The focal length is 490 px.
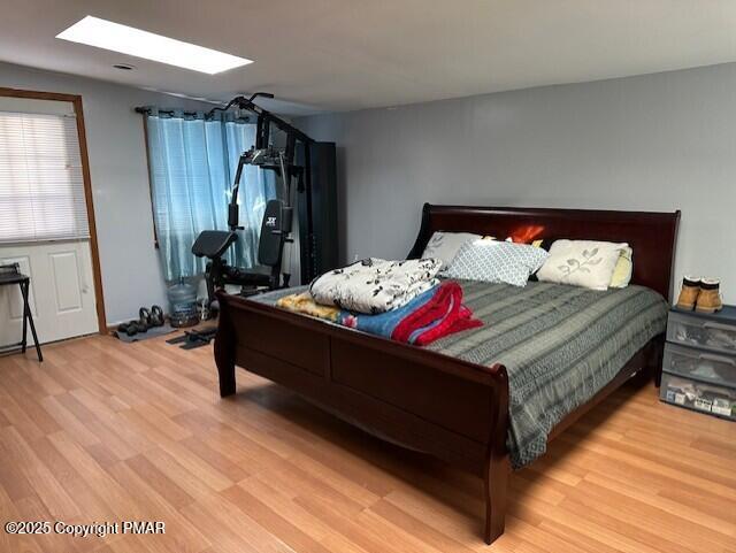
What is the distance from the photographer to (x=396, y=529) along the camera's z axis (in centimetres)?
196

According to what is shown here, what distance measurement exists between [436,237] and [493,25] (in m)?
2.08

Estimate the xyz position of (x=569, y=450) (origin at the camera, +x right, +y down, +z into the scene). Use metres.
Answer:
(1.04, 0.90, 2.53)

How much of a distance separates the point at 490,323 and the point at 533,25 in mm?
1439

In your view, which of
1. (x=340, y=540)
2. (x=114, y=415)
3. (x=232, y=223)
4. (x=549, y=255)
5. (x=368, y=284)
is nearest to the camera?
(x=340, y=540)

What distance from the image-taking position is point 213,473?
2.34 metres

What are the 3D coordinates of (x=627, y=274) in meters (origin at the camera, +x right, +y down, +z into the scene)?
(1.75, -0.02, 3.31)

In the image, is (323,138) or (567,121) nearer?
(567,121)

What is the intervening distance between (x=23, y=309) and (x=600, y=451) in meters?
4.33

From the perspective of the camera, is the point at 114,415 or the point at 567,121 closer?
the point at 114,415

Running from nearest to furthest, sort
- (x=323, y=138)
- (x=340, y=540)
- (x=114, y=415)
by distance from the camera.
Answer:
(x=340, y=540)
(x=114, y=415)
(x=323, y=138)

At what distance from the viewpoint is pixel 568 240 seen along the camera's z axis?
3.55 metres

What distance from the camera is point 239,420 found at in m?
2.87

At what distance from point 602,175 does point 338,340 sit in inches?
93.9

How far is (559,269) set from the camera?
3.35 m

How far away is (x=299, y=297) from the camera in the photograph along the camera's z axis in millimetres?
2777

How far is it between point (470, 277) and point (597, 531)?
191 centimetres

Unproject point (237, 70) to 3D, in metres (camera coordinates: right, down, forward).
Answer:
(-0.89, -1.41, 3.35)

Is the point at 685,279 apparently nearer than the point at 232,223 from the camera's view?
Yes

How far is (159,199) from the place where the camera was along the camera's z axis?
15.2 feet

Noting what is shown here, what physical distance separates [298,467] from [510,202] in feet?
8.93

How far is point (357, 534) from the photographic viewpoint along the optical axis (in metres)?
1.93

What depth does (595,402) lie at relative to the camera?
2.51 m
